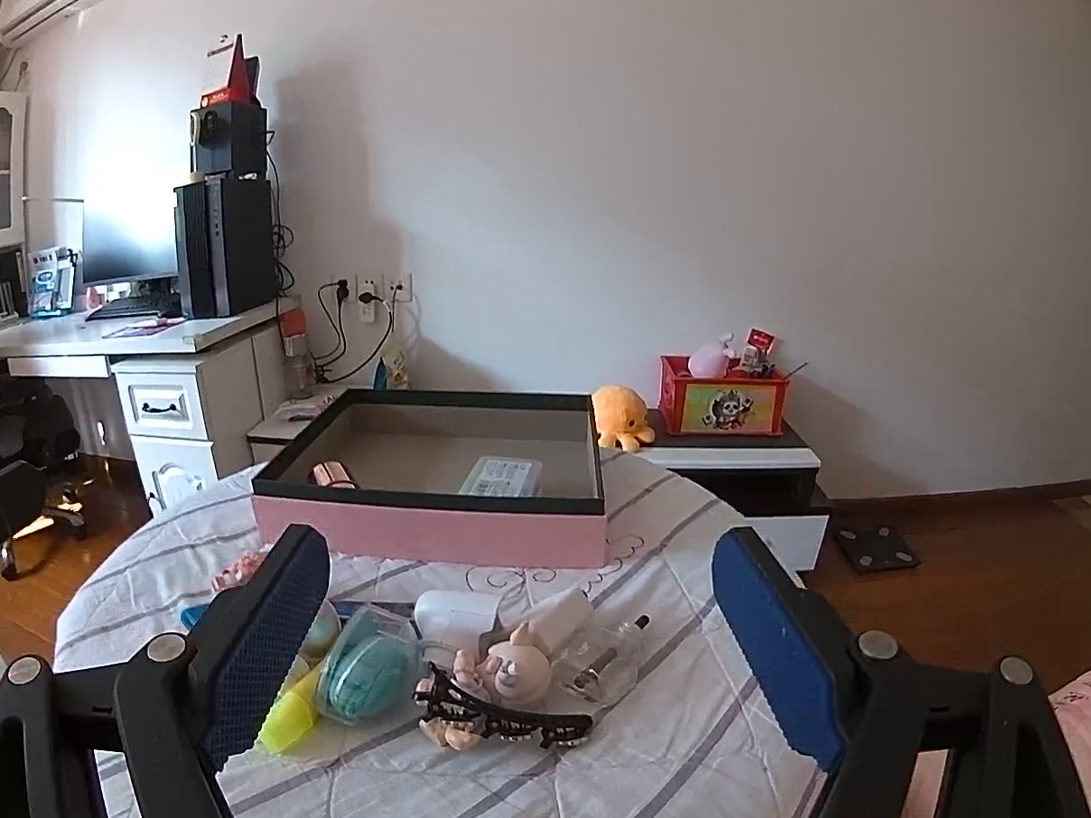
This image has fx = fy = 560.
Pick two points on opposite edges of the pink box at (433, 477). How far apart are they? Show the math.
Real size ≈ 29.6 cm
Edge pixels: (259, 472), (601, 483)
Size in pixels = √((601 − 259)² + (483 − 472)²) = 342 px
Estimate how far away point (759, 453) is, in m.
1.31
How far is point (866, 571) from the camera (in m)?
1.38
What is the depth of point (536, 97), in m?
1.43
